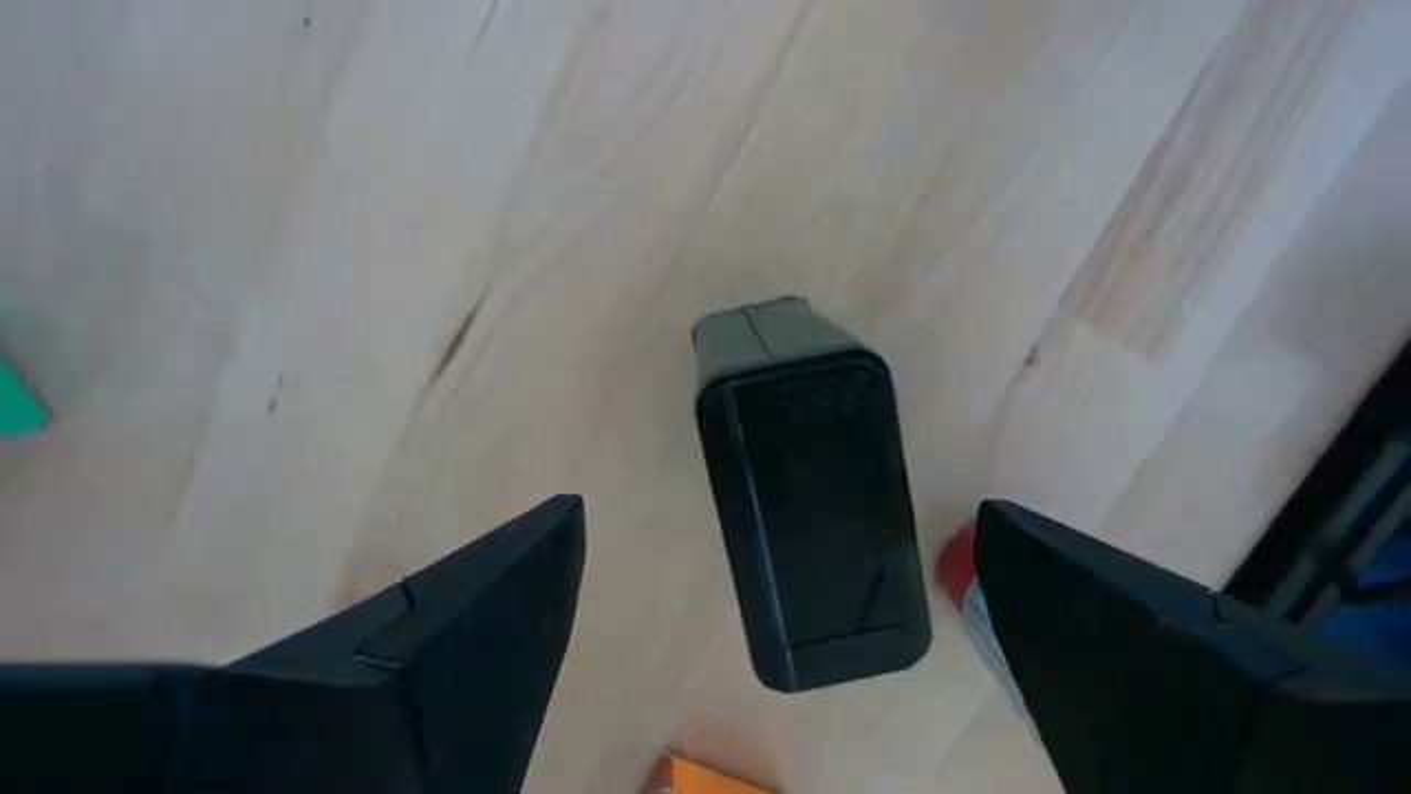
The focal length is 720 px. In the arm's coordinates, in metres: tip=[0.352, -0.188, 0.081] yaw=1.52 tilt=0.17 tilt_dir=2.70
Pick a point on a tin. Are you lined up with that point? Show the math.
Tin: pixel (812, 519)
Where the gripper would land: (774, 519)
Offset right in the image ≈ 0.006 m
Offset up in the image ≈ 0.000 m
Image right, in the arm's axes = (cos(yaw), sin(yaw)) = (cos(1.52), sin(1.52)) = (0.051, 0.999)
Image up, in the arm's axes = (-sin(yaw), cos(yaw)) = (-0.999, 0.051)
Move = offset right · image right + offset up · image up = 0.006 · (0.051, 0.999) + 0.000 · (-0.999, 0.051) = (0.000, 0.006) m
Target = tip + move = (0.352, -0.188) + (0.000, 0.006) = (0.352, -0.182) m
Distance to move = √(0.000² + 0.006²) = 0.006 m
Lined up (within 0.02 m)? 0.006 < 0.02, so yes
